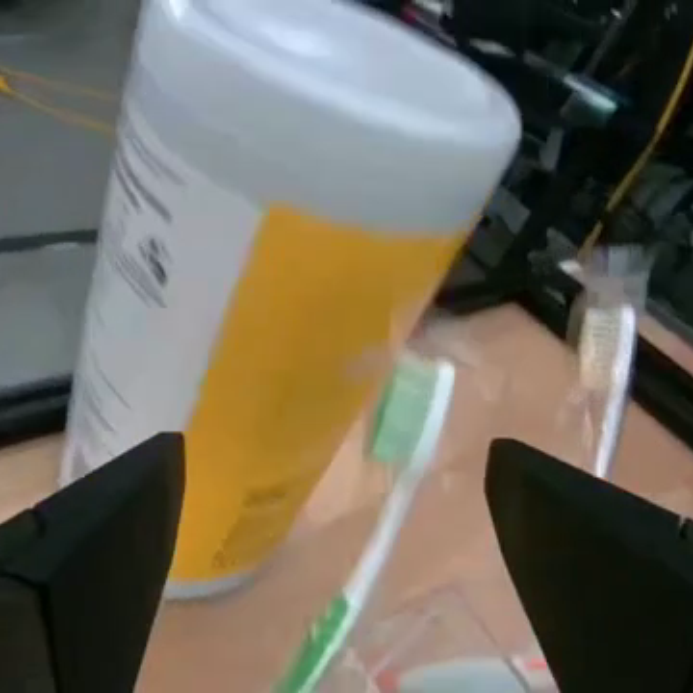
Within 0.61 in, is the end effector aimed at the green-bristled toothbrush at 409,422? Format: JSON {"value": false}
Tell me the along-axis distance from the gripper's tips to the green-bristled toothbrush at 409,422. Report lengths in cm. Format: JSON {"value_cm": 4.8}
